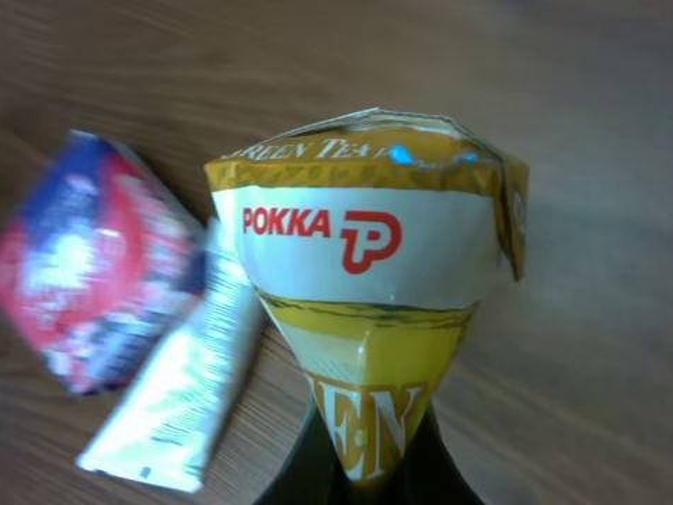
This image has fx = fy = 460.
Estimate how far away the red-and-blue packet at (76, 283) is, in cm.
28.9
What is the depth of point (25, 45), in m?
0.380
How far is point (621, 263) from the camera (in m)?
0.248
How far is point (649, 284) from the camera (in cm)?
24.4
